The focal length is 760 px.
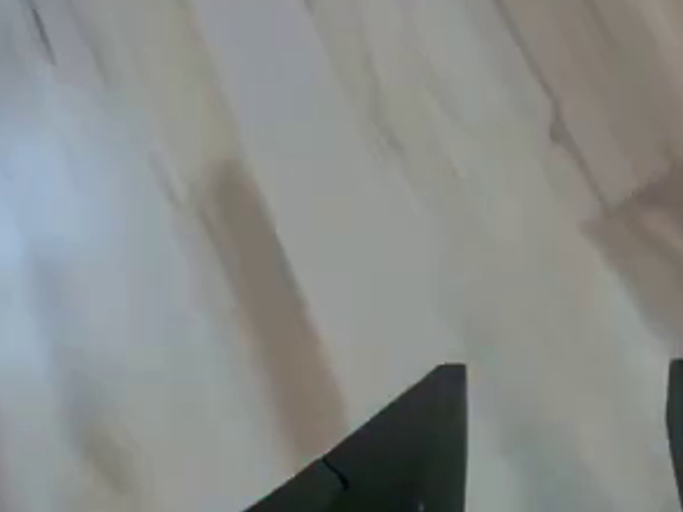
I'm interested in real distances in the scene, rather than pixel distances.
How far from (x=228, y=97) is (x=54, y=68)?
10.4cm

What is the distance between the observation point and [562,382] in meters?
0.179

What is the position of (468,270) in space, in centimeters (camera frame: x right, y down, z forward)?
(3.4, 0.4, 19.7)

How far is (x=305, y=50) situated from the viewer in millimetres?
239

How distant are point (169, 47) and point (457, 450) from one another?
0.227 metres

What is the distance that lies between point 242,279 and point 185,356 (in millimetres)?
37

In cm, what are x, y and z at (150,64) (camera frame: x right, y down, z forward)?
(-6.6, -6.8, 28.9)

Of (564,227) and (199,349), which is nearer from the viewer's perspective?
(564,227)

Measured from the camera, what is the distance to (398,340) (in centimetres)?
21.2

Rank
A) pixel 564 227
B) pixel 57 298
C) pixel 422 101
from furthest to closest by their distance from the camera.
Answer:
1. pixel 57 298
2. pixel 422 101
3. pixel 564 227

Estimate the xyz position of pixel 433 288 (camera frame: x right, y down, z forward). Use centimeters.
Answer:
(2.5, 0.9, 20.5)

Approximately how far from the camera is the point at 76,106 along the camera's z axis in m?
0.319

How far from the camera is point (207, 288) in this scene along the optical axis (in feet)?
0.871

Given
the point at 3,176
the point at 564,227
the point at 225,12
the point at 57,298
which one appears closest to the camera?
the point at 564,227

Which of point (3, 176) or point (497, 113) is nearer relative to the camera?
point (497, 113)

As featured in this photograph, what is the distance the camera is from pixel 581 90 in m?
0.177

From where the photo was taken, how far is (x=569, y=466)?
0.177 m

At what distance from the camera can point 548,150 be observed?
0.600ft

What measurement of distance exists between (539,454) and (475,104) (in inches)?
3.61

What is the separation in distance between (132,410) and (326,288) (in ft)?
0.333

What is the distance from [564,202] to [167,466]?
171mm

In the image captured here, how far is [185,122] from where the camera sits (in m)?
0.275

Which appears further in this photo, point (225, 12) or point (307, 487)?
point (225, 12)
